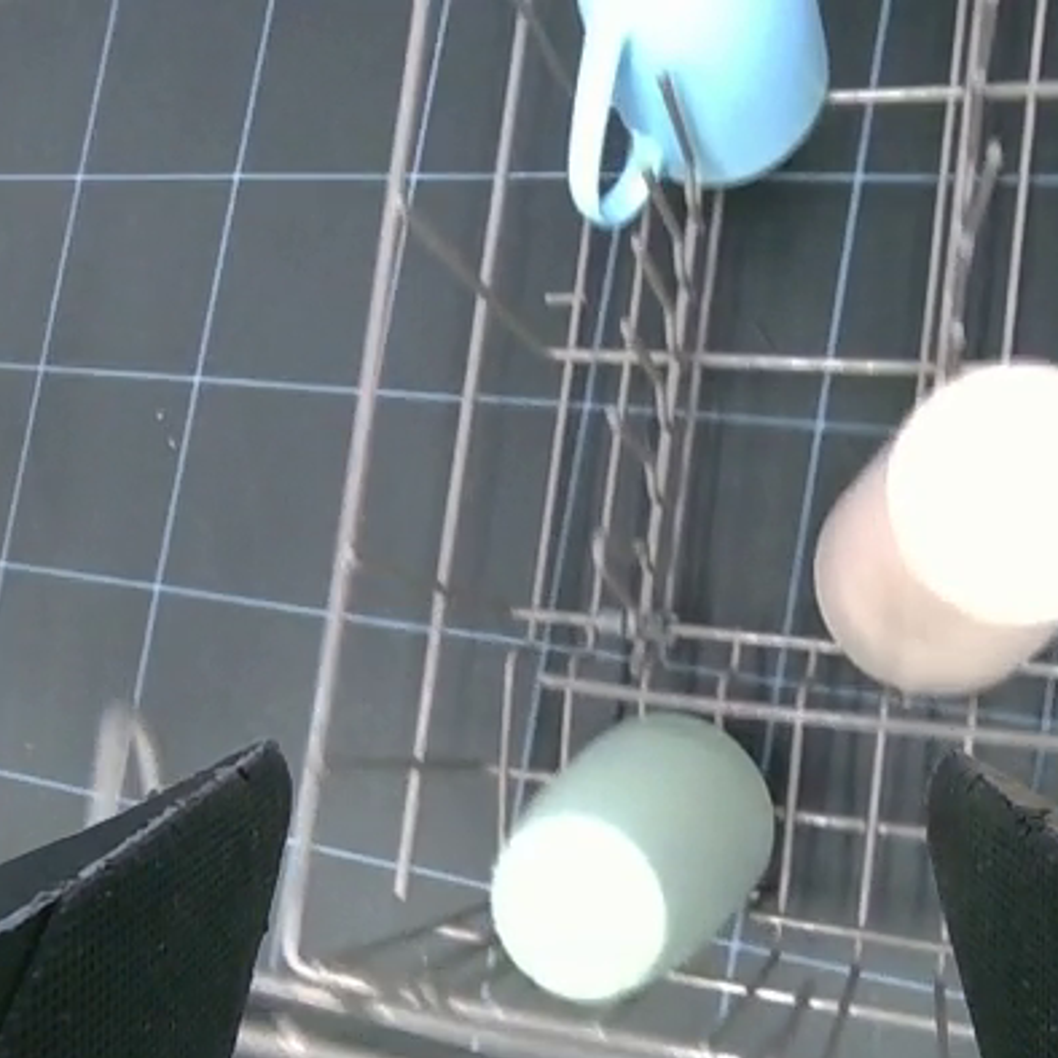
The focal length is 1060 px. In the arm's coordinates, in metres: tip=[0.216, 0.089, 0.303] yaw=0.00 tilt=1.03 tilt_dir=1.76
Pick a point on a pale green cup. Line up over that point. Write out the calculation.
Pale green cup: at (629, 860)
Where the gripper would land: (837, 777)
Offset right in the image ≈ -0.039 m
Offset up in the image ≈ -0.023 m
Image right, in the arm's axes = (cos(yaw), sin(yaw)) = (cos(0.00), sin(0.00)) = (1.000, 0.000)
Image up, in the arm's axes = (-sin(yaw), cos(yaw)) = (0.000, 1.000)
Move = offset right * image right + offset up * image up = -0.039 * (1.000, 0.000) + (-0.023) * (0.000, 1.000) = (-0.039, -0.023) m
New position = tip + move = (0.216, 0.089) + (-0.039, -0.023) = (0.177, 0.066) m
Distance to move = sqrt((-0.039)^2 + (-0.023)^2) = 0.045 m
Lined up before moving (within 0.02 m)? 0.045 >= 0.02, so no
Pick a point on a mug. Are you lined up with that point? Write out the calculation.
Mug: at (742, 60)
Where the gripper would land: (837, 777)
Offset right in the image ≈ -0.014 m
Offset up in the image ≈ 0.239 m
Image right, in the arm's axes = (cos(yaw), sin(yaw)) = (cos(0.00), sin(0.00)) = (1.000, 0.000)
Image up, in the arm's axes = (-sin(yaw), cos(yaw)) = (0.000, 1.000)
Move = offset right * image right + offset up * image up = -0.014 * (1.000, 0.000) + 0.239 * (0.000, 1.000) = (-0.014, 0.239) m
New position = tip + move = (0.216, 0.089) + (-0.014, 0.239) = (0.202, 0.328) m
Distance to move = sqrt((-0.014)^2 + 0.239^2) = 0.239 m
Lined up (within 0.02 m)? 0.239 >= 0.02, so no
